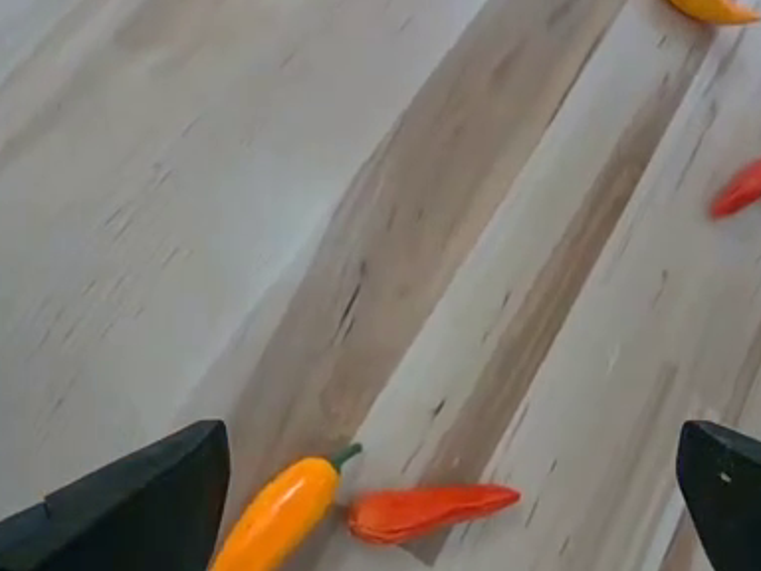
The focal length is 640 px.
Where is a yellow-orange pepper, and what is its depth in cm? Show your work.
Position in the image: (276, 522)
Edge pixels: (243, 513), (288, 552)
Size in pixels = sqrt((288 - 243)^2 + (552 - 513)^2) = 60 px
Physical size: about 1.5 cm
Distance from the camera = focal length * physical size / size in pixels = 640 * 1.5 / 60 = 16.0 cm
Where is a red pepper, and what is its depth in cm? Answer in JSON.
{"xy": [758, 179], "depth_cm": 26.6}
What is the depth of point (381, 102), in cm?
19.5
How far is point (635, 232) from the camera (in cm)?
24.3
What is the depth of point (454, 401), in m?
0.201
